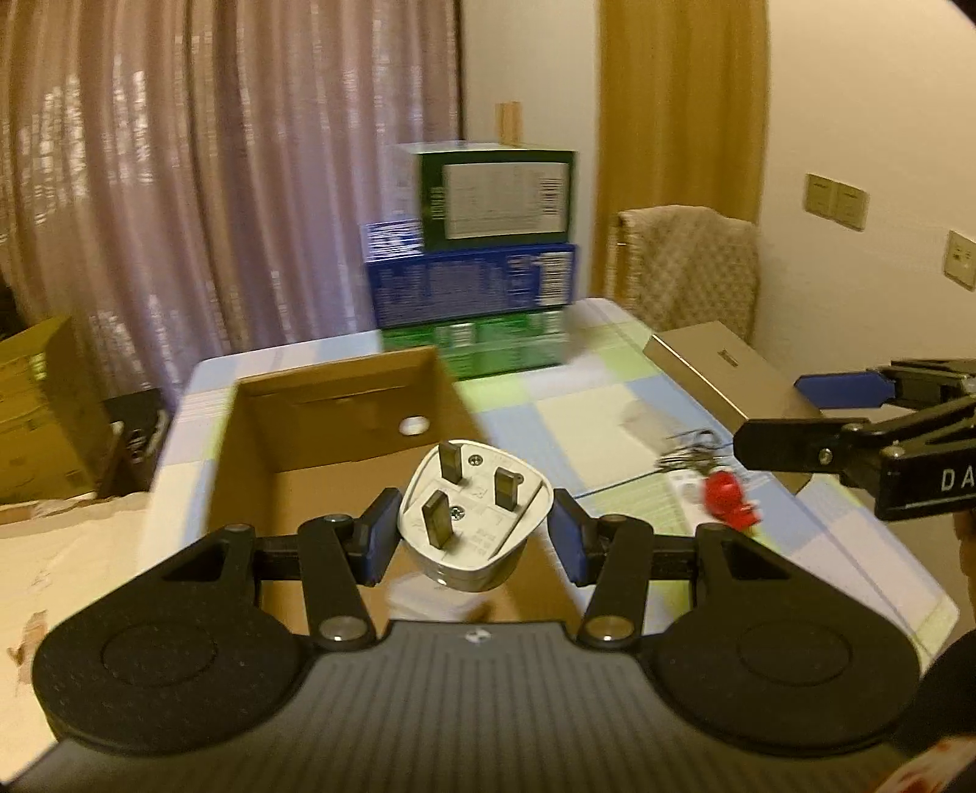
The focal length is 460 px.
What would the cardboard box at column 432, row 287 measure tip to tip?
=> approx. 27.2 cm
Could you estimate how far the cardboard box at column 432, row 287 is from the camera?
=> approx. 56.0 cm
